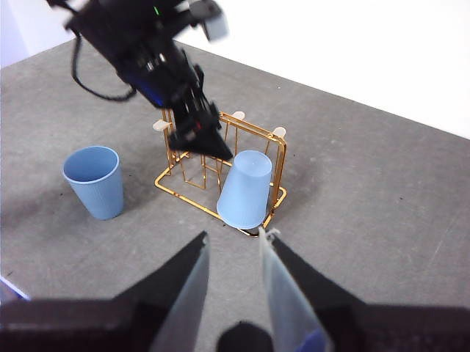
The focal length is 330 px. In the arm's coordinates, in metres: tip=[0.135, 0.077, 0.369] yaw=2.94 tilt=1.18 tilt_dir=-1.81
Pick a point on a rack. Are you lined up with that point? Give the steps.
Rack: pixel (257, 132)
Going straight down, the gripper lands: below the picture
Gap right in the picture ≈ 0.040 m
Gap up in the picture ≈ 0.310 m
Picture right, in the arm's axes = (cos(yaw), sin(yaw)) = (cos(2.94), sin(2.94)) = (-0.980, 0.200)
Picture up, in the arm's axes = (-sin(yaw), cos(yaw)) = (-0.200, -0.980)
Move = gap right × picture right + gap up × picture up = 0.040 × (-0.980, 0.200) + 0.310 × (-0.200, -0.980) = (-0.101, -0.296) m
Goal = tip + move = (0.135, 0.077) + (-0.101, -0.296) = (0.034, -0.219) m
Length of the move = √((-0.101)² + (-0.296)²) = 0.313 m
Lined up (within 0.02 m)? 0.313 ≥ 0.02, so no
